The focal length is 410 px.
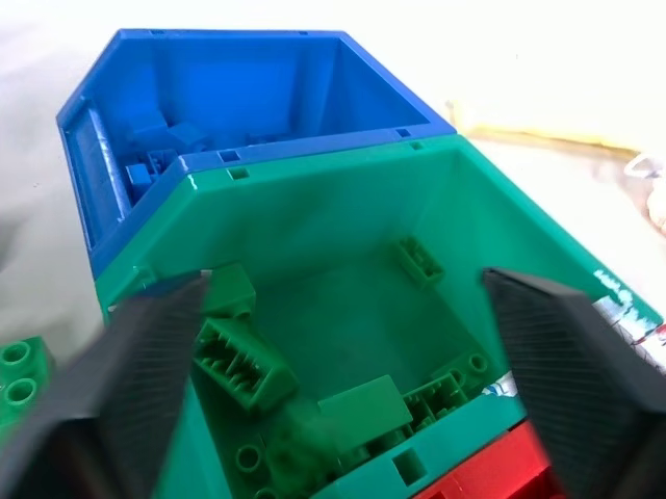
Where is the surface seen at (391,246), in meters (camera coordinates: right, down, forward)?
(0.037, -0.001, 0.237)

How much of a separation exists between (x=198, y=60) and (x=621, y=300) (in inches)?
9.26

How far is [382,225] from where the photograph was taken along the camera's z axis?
218 millimetres

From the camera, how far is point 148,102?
23.0cm

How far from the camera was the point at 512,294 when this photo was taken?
8.7 cm

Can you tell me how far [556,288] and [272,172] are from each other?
110 millimetres

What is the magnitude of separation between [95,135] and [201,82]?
69mm

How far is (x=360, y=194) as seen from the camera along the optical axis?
190mm

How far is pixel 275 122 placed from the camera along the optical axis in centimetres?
27.8

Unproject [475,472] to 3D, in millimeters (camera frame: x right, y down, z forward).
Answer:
(37, 57, 103)

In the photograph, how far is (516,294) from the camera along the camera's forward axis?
0.086m

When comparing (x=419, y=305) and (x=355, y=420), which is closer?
(x=355, y=420)

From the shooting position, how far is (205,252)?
165 mm

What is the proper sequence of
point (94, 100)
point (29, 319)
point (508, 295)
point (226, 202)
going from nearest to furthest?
point (508, 295) < point (226, 202) < point (29, 319) < point (94, 100)

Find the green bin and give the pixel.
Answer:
(342,224)

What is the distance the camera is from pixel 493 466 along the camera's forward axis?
0.105 m

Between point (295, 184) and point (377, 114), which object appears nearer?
point (295, 184)

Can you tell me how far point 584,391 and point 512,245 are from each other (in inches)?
5.31
